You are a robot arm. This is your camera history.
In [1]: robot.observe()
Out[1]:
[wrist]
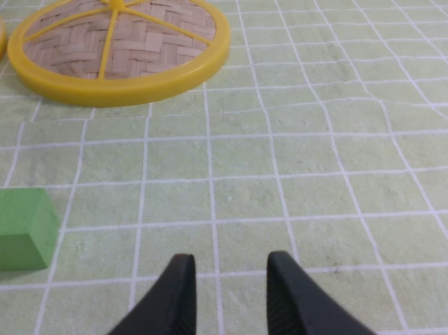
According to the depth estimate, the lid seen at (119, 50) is 36 cm from the camera.
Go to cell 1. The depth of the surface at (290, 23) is 47 cm.
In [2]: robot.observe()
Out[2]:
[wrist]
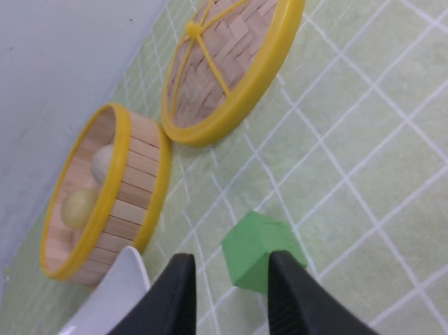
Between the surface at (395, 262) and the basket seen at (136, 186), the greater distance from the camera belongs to the basket seen at (136, 186).
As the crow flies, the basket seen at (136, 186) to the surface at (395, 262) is 23 cm.
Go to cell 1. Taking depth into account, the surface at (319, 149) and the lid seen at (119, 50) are 19 cm apart.
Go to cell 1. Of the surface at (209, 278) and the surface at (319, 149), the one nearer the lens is the surface at (209, 278).
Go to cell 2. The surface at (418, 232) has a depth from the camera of 20 cm.
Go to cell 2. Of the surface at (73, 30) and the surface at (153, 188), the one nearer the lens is the surface at (153, 188).
